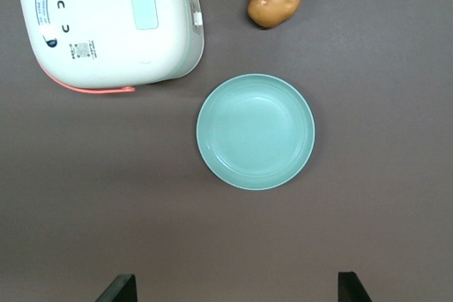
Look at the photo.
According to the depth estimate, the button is 37.4 centimeters from the camera.
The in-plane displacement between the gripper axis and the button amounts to 12.2 centimeters left and 18.4 centimeters up.
